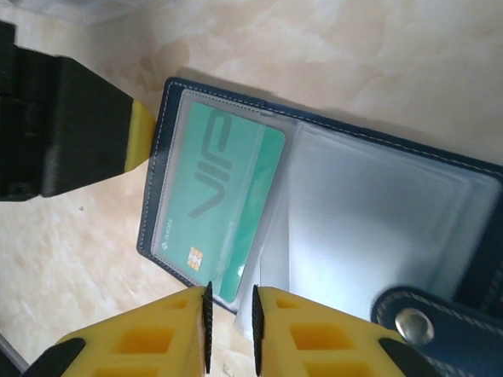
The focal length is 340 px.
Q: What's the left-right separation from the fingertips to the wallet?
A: Right by 4.3 cm
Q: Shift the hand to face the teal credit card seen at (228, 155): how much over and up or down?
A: Left by 0.1 cm, up by 1.3 cm
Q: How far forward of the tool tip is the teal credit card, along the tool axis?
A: Around 7.5 cm
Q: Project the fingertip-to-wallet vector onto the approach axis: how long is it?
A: Around 4.5 cm
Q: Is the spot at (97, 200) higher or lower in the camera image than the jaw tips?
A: Higher
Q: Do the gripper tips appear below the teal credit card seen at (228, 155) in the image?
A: Yes
